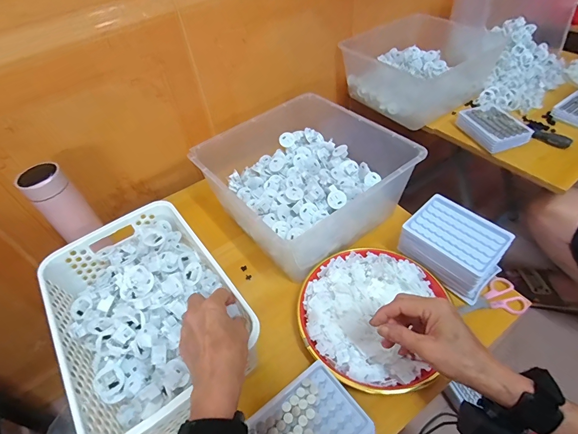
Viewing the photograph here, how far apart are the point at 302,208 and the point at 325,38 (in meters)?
0.49

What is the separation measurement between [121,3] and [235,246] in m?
0.44

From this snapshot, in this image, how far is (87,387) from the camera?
0.39m

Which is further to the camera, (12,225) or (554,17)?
(554,17)

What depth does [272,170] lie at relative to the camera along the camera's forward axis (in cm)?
67.3

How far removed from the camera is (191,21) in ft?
2.00

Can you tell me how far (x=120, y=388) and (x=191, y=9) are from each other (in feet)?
2.00

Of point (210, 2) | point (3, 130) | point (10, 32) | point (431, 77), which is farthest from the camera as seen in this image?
point (431, 77)

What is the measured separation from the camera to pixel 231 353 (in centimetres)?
32.5

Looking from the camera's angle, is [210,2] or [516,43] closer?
[210,2]

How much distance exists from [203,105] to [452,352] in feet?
2.12

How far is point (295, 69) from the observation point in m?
0.82

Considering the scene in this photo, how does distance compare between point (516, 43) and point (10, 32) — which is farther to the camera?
point (516, 43)

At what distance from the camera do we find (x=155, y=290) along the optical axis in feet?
1.48

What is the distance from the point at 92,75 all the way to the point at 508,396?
71.8cm

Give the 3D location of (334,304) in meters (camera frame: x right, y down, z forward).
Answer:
(0.066, 0.127, 0.486)

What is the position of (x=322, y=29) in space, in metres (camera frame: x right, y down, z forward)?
(0.082, -0.452, 0.806)

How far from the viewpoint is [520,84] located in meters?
0.85

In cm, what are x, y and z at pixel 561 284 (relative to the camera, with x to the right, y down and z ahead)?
(76.2, 18.8, 93.4)

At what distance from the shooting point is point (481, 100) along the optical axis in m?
0.83

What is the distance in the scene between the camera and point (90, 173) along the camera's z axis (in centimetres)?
65.7

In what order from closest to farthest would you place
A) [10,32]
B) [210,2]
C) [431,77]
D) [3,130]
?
[10,32], [3,130], [210,2], [431,77]

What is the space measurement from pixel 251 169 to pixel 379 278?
32.9 centimetres
